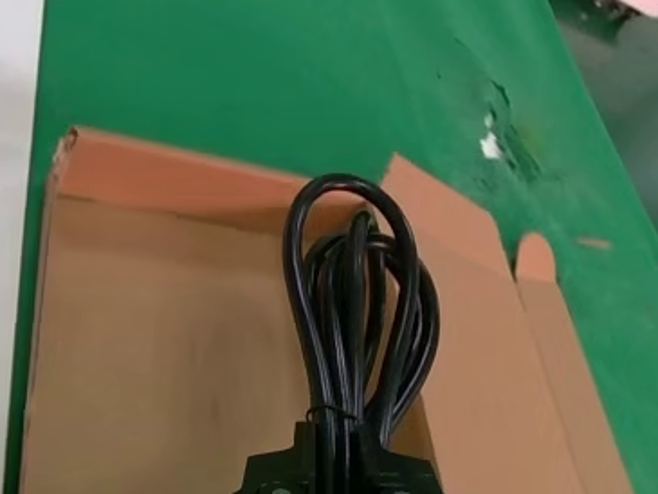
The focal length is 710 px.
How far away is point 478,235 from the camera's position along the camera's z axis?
20.40 inches

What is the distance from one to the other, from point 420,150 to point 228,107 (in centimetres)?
17.3

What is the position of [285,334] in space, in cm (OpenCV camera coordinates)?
(-2.5, 4.9, 40.7)

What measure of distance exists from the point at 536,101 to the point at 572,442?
36.2 centimetres

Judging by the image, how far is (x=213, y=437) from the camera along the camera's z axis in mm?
350

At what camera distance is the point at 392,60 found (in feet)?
2.00

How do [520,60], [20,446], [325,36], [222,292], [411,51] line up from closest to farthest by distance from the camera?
[20,446]
[222,292]
[325,36]
[411,51]
[520,60]

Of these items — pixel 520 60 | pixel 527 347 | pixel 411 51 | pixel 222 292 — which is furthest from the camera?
pixel 520 60

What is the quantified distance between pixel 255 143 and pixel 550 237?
11.03 inches

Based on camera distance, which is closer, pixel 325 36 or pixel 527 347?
pixel 527 347

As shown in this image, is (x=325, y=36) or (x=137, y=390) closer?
(x=137, y=390)

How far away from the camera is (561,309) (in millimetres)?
560

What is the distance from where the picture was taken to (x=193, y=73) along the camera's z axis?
0.47 m

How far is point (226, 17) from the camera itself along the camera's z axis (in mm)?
515

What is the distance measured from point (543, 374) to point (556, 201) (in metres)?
0.19

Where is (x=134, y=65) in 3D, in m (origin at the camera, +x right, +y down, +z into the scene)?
(-0.125, -0.116, 0.440)

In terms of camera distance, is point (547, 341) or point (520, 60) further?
point (520, 60)

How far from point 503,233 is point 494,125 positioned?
12.7cm

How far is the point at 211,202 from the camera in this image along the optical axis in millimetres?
397

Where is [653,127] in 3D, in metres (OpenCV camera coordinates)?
(1.276, -0.475, 2.795)

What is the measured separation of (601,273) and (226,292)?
36.8 cm

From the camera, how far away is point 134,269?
0.37m

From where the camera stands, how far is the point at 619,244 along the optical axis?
660 mm
